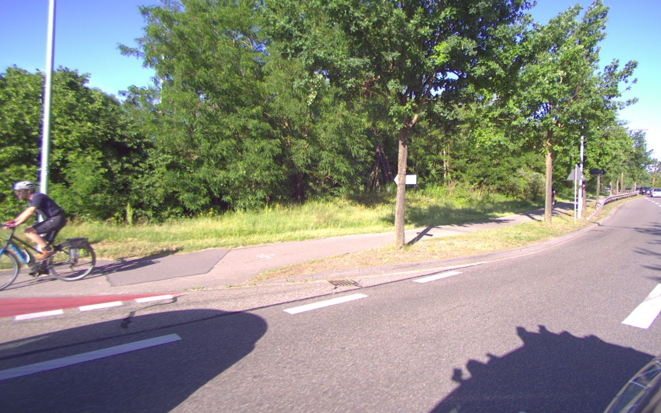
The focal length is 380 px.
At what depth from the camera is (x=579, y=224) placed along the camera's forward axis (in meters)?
16.0

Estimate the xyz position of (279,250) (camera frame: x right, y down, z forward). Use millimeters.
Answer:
(-1328, 1101, 9868)

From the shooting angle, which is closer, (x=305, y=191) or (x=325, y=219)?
(x=325, y=219)

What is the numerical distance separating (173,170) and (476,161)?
2530 cm

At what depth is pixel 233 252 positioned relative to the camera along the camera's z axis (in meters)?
9.54

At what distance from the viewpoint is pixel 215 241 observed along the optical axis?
10791 millimetres

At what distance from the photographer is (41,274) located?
23.0ft

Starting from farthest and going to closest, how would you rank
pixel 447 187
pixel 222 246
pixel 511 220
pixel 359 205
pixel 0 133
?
pixel 447 187
pixel 359 205
pixel 511 220
pixel 0 133
pixel 222 246

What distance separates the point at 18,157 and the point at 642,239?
20.8 metres

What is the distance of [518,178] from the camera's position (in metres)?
34.4

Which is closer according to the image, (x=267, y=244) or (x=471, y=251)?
(x=471, y=251)

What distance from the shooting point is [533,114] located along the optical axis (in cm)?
1597

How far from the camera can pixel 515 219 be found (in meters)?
18.9

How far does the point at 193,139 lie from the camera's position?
16233 millimetres

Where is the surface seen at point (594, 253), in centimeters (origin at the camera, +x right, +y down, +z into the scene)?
(703, 121, 990)

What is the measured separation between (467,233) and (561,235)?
3543 mm

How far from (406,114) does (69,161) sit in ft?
36.8

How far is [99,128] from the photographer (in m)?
13.1

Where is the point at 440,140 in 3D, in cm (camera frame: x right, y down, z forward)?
(963, -555, 3258)

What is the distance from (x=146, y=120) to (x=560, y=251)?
15.7 meters

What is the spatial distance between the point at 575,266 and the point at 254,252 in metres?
7.37

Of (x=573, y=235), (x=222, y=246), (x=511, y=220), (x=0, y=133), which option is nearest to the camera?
(x=222, y=246)

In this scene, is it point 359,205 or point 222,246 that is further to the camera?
point 359,205
